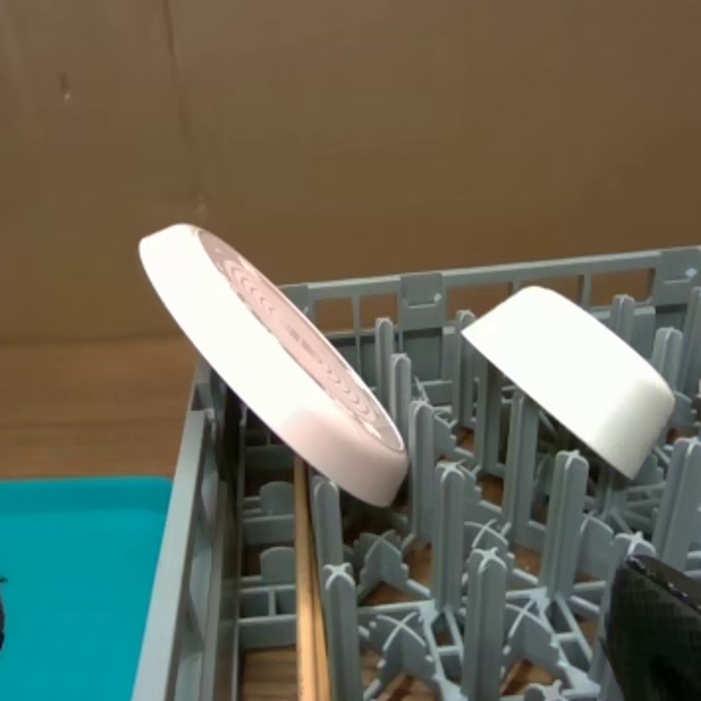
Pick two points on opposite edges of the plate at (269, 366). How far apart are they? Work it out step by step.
Physical size ≈ 15.7 cm
Edge pixels: (155, 233), (397, 488)
Size in the image = √((397 − 155)² + (488 − 233)²) = 352 px
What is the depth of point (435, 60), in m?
0.527
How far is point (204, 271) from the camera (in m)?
0.263
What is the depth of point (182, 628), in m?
0.200
